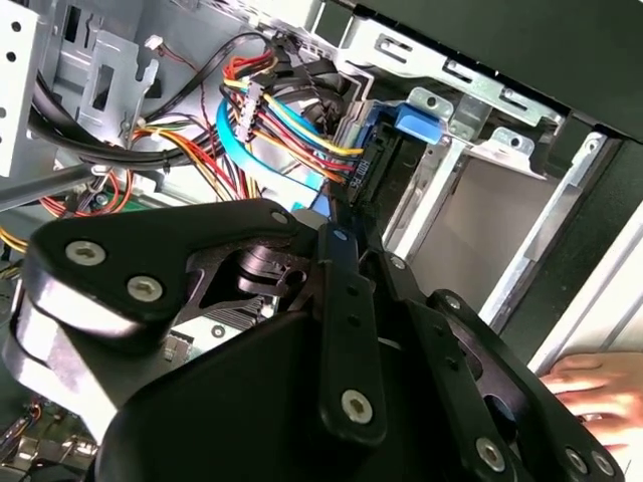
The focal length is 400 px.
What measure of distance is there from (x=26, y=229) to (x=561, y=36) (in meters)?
0.379

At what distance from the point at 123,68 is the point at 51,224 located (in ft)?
0.672

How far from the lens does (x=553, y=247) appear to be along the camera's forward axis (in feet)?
0.493

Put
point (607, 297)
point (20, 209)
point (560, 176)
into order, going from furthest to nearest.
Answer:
point (607, 297) > point (20, 209) > point (560, 176)

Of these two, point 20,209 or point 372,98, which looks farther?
point 20,209

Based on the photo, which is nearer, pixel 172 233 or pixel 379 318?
pixel 172 233

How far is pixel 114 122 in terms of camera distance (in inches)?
9.68

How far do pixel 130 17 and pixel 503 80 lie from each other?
0.785 ft

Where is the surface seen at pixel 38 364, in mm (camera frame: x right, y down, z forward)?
(-52, 23, 72)

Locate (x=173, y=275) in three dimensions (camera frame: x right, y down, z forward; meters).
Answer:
(-0.027, 0.007, 0.074)

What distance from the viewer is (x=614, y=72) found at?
130mm

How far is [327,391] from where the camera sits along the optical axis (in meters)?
0.064

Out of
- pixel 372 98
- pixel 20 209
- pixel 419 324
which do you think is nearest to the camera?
pixel 419 324

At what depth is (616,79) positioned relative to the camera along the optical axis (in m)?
0.131

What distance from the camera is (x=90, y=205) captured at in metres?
0.299

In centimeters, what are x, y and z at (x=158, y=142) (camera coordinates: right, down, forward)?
(-12.4, -7.5, 30.4)

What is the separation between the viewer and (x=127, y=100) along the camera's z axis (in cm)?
24.2

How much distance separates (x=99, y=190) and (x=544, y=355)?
406mm

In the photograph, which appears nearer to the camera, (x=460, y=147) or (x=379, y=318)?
(x=379, y=318)

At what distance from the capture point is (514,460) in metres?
0.068

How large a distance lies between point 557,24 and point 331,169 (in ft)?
0.305

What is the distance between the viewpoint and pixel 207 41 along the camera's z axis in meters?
0.282
